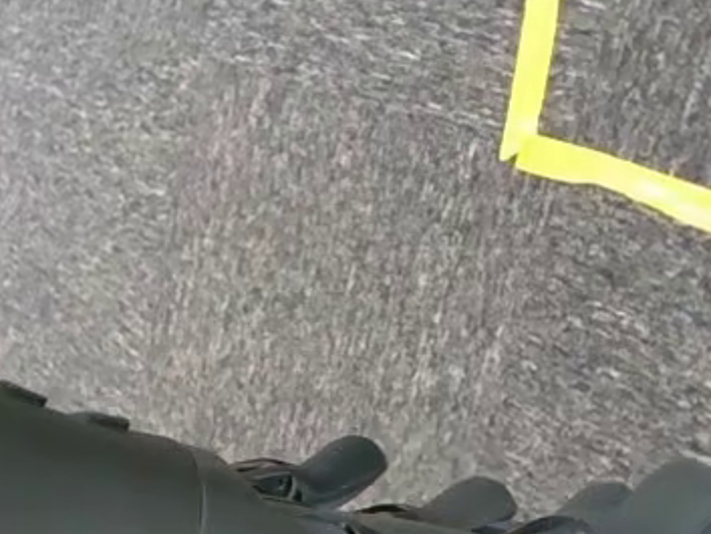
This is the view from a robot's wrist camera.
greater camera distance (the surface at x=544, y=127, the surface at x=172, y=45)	The surface at x=172, y=45.
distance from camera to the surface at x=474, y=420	58 centimeters.
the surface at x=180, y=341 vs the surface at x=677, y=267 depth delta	30 centimeters.
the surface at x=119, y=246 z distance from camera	85 centimeters.
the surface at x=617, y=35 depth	51 centimeters.
